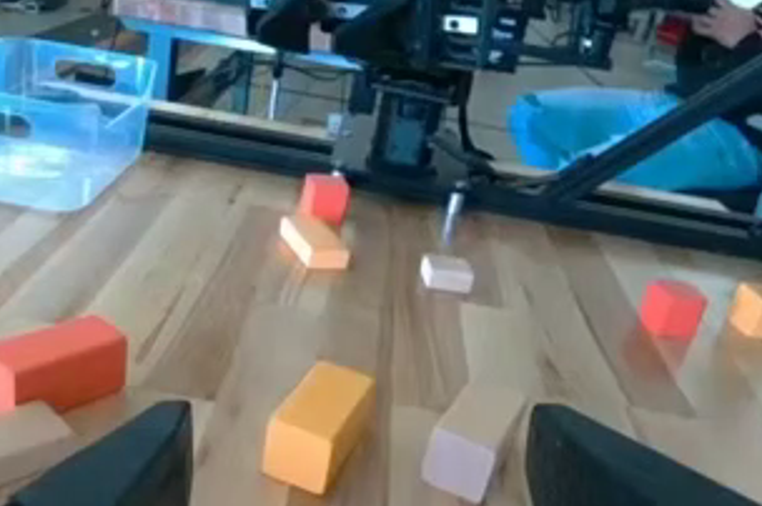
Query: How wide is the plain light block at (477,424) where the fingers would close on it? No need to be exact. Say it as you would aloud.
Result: Thirty millimetres.
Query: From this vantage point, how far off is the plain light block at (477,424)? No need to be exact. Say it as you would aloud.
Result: Three hundred sixty-nine millimetres.
